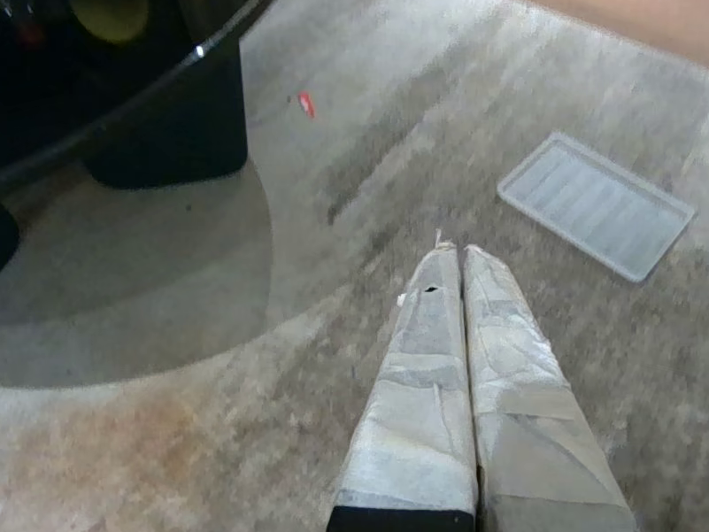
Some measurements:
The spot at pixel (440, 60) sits 1.115m from the camera.
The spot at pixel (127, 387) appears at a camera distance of 0.774m.
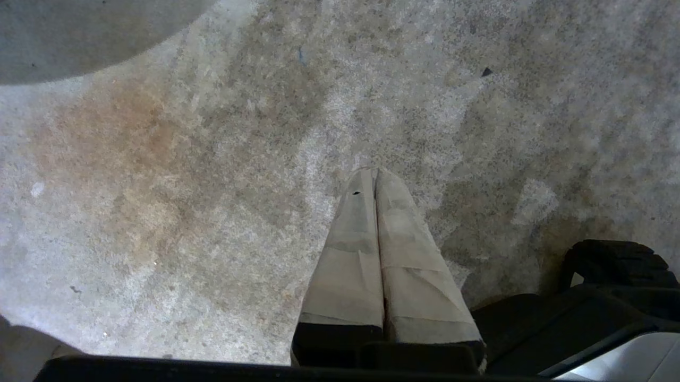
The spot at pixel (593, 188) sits 0.483m from the camera.
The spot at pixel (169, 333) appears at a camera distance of 0.575m.
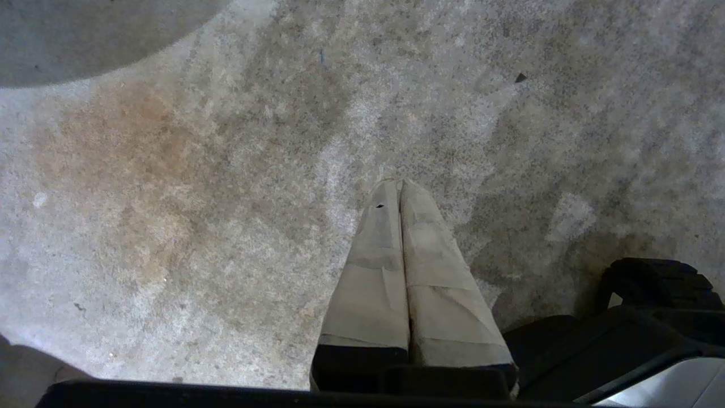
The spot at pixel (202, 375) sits 0.581m from the camera.
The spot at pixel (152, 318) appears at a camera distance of 0.563m.
